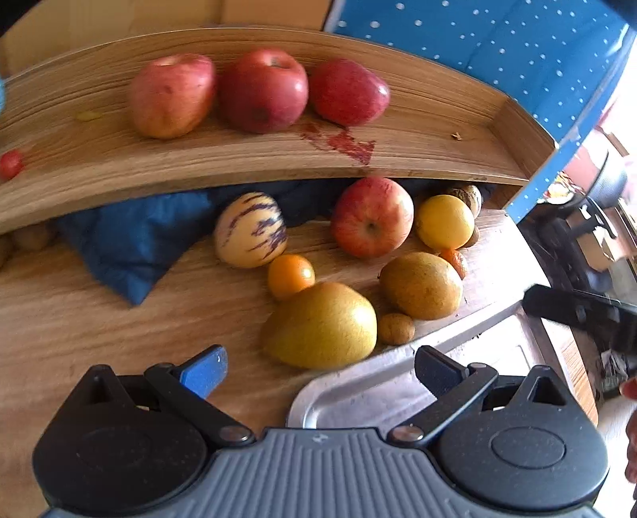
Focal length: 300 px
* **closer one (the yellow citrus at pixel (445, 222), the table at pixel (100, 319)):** the table
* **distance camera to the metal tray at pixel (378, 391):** 20.1 cm
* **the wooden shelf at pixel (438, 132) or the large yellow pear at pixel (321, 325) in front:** the large yellow pear
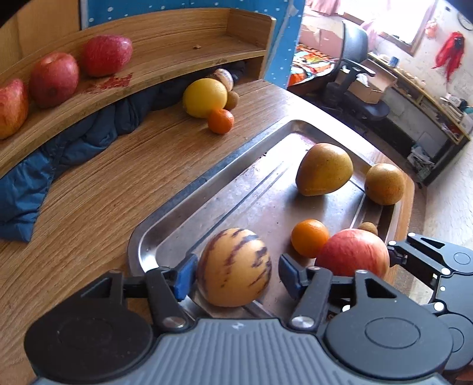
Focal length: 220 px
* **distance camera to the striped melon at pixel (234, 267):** 11.8 cm
